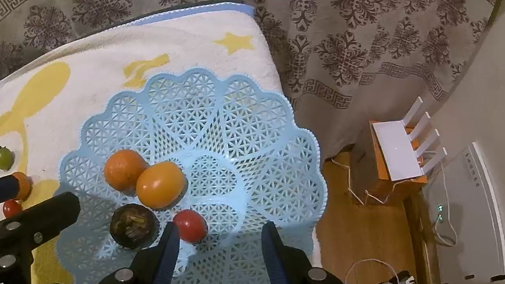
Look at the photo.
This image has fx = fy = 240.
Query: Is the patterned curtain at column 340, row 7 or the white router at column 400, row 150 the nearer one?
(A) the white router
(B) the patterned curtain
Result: B
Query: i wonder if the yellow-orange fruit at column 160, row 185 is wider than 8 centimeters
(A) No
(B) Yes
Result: A
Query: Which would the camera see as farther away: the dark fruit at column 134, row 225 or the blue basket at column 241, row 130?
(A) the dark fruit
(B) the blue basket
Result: B
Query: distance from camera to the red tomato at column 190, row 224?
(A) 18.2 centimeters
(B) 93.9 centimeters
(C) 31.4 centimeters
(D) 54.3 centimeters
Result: A
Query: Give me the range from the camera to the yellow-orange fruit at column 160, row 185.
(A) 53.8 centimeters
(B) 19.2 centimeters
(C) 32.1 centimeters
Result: B
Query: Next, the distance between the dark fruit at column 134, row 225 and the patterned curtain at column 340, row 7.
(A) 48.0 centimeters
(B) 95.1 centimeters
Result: A
